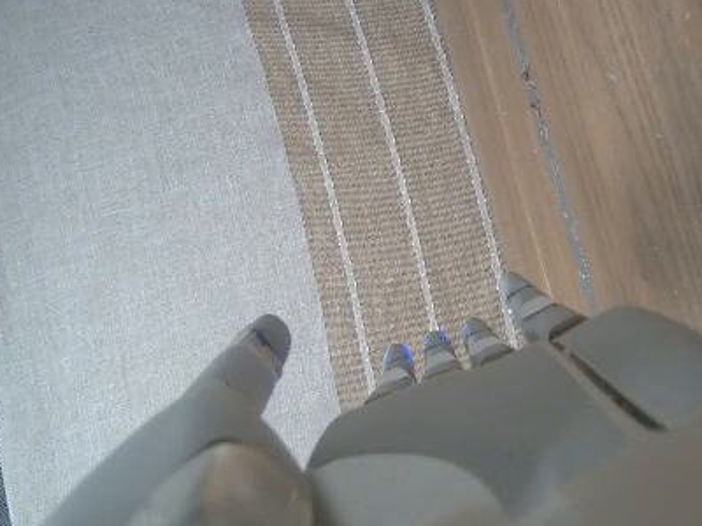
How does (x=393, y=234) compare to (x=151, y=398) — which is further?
(x=151, y=398)

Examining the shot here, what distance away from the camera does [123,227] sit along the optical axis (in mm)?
682

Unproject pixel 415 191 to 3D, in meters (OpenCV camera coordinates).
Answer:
(0.099, -0.097, 0.580)

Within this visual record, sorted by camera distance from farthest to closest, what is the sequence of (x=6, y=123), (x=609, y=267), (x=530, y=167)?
1. (x=6, y=123)
2. (x=530, y=167)
3. (x=609, y=267)

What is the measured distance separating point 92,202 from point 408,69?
1.734ft

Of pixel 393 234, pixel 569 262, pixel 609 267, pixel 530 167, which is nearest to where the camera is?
pixel 609 267

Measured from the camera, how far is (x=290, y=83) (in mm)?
638

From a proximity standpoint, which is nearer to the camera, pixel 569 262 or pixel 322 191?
pixel 569 262

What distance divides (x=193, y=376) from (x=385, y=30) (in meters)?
0.56

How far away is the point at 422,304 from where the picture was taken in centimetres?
56.6

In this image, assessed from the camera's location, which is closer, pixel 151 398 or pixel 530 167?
pixel 530 167

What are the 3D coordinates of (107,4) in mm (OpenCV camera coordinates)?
(-378, -380, 718)

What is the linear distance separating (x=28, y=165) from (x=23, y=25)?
213 mm

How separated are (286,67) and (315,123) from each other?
3.71 inches

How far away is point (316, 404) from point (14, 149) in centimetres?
61.2

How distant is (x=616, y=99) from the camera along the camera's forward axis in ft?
0.59

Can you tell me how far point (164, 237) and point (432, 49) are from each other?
0.49 m

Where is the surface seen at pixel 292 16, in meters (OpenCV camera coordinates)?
(-0.084, -0.351, 0.645)

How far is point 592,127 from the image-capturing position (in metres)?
0.21

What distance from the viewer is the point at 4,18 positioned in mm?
755

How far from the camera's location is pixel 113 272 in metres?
0.68

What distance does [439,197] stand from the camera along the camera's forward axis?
22.48 inches

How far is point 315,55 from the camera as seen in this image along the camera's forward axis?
0.63m
